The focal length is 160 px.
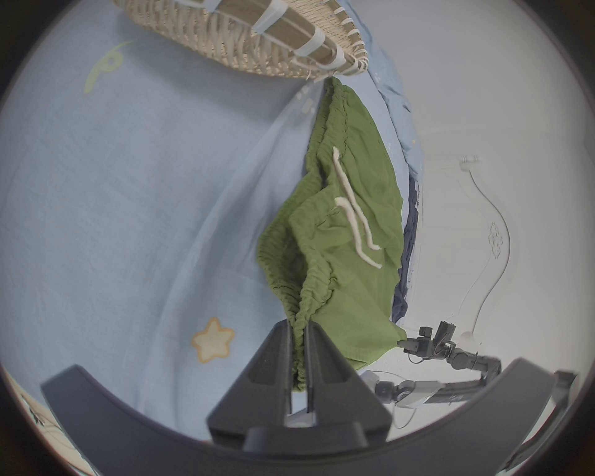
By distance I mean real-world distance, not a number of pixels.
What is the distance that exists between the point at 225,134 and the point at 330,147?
0.340ft

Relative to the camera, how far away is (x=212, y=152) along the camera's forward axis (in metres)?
0.093

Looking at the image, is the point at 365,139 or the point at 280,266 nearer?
the point at 280,266

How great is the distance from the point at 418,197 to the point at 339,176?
47.28 inches

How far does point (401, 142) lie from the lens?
584 millimetres

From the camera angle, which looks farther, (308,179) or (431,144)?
(431,144)

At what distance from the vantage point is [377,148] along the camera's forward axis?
0.217 metres

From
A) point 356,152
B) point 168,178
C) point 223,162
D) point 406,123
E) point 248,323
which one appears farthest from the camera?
point 406,123

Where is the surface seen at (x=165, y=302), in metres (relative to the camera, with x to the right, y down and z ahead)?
(-0.081, 0.040, 0.077)

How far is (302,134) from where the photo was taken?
151mm

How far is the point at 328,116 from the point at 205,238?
182 mm

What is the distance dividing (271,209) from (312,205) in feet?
0.114

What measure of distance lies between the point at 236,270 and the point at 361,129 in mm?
231

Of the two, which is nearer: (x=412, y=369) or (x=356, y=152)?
(x=356, y=152)

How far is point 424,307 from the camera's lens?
0.746m

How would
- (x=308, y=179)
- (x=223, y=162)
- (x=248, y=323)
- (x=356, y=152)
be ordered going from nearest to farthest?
(x=223, y=162) < (x=248, y=323) < (x=308, y=179) < (x=356, y=152)

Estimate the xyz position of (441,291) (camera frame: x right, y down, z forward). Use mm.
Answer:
(840, 309, 710)

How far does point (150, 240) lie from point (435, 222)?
1.307m

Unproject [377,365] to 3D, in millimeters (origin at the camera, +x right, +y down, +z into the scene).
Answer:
(376, 598, 581)

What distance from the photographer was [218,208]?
10.1 cm

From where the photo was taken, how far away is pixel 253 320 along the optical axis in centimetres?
12.5

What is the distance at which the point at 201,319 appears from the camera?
0.094m

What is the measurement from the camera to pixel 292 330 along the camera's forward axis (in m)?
0.082
